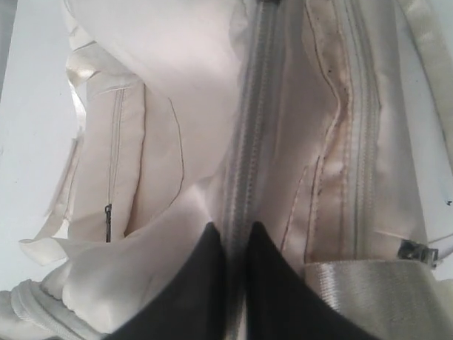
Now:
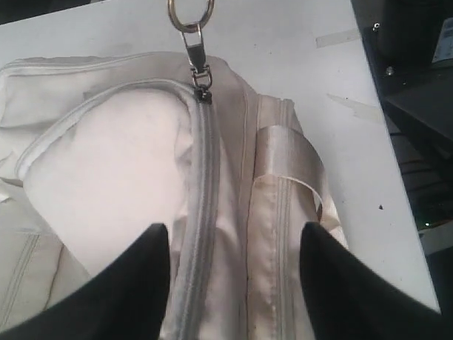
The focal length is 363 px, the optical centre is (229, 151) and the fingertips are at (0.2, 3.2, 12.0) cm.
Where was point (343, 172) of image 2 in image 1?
out of view
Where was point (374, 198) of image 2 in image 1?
out of view
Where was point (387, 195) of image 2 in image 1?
out of view
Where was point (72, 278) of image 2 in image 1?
[159, 115]
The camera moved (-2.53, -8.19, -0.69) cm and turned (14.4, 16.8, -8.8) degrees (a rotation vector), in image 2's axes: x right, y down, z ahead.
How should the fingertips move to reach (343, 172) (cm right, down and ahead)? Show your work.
Same point in image 1: out of view, so can't triangulate
Estimated depth ~ 36.1 cm
Right of the camera = (x - centre x) * depth / focal length = (343 - 229) * 36.1 / 363 = 11.3 cm
Down from the camera = (y - centre y) * depth / focal length = (172 - 151) * 36.1 / 363 = 2.1 cm
Offset = (right, down, depth) - fingertips = (11.3, 2.1, 36.1) - (0.2, 3.2, 12.0) = (11.1, -1.1, 24.1) cm
Between the fingers? no
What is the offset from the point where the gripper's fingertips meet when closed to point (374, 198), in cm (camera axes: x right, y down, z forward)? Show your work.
Same point in image 1: out of view, so can't triangulate
Estimated depth ~ 34.0 cm
Right of the camera = (x - centre x) * depth / focal length = (374 - 229) * 34.0 / 363 = 13.6 cm
Down from the camera = (y - centre y) * depth / focal length = (198 - 151) * 34.0 / 363 = 4.4 cm
Offset = (right, down, depth) - fingertips = (13.6, 4.4, 34.0) - (0.2, 3.2, 12.0) = (13.4, 1.2, 22.0) cm
Between the fingers? no
